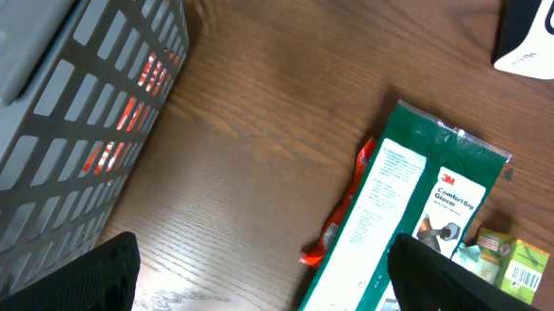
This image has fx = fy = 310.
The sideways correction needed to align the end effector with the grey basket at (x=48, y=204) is 123 mm left.
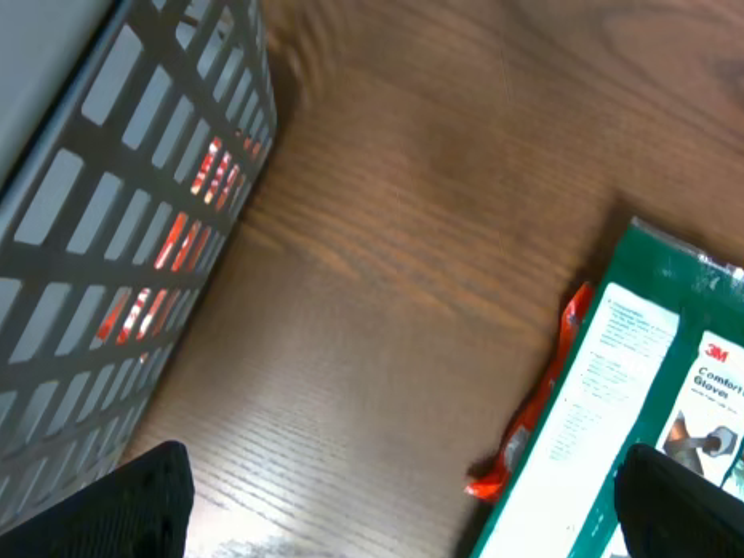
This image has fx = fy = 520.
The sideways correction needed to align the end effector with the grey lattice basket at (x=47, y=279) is 102 mm left.
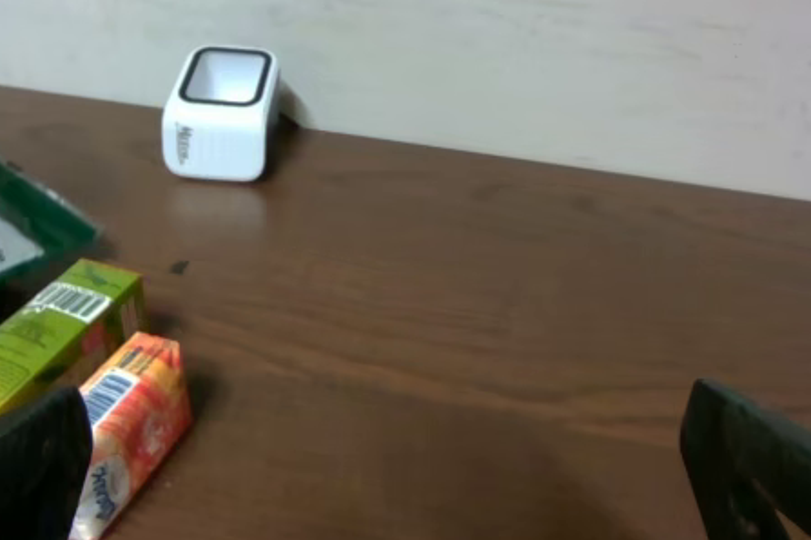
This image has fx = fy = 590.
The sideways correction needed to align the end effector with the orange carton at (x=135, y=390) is 100 mm left.
